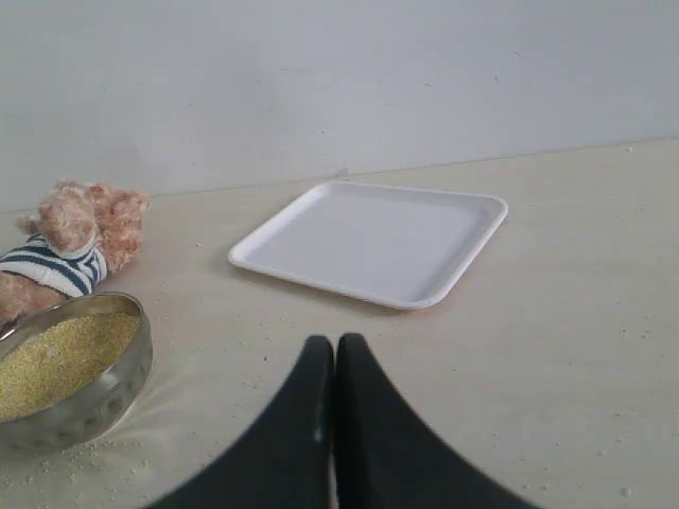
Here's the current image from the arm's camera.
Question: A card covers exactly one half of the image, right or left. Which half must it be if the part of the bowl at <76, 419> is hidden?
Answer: left

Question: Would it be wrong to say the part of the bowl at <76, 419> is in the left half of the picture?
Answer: no

